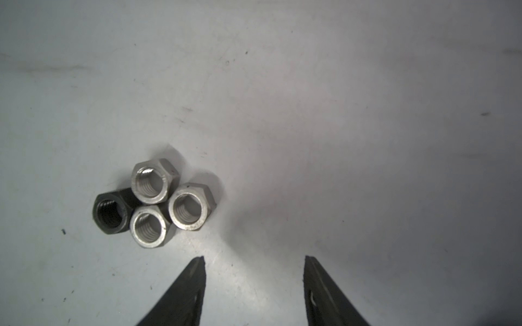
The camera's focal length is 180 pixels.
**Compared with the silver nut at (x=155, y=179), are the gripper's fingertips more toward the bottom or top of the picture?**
bottom

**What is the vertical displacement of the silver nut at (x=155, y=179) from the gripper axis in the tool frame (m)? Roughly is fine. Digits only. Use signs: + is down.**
-0.03

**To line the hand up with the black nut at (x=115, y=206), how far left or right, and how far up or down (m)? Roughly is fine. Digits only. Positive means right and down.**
(-0.09, -0.02)

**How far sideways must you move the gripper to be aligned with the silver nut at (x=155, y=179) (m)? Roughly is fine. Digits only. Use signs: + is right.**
-0.06

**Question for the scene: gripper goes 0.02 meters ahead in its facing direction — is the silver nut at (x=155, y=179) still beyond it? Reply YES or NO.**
YES

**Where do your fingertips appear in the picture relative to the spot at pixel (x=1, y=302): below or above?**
above

